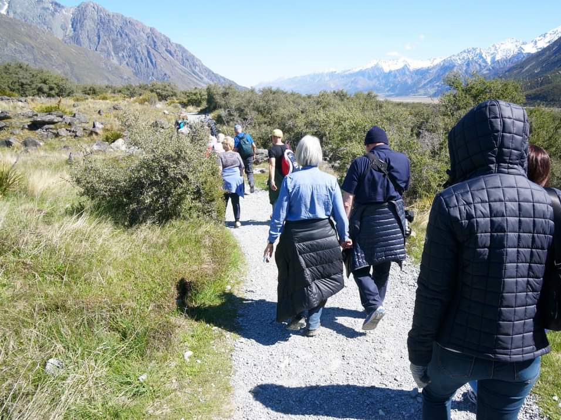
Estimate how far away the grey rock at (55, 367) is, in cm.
274.4
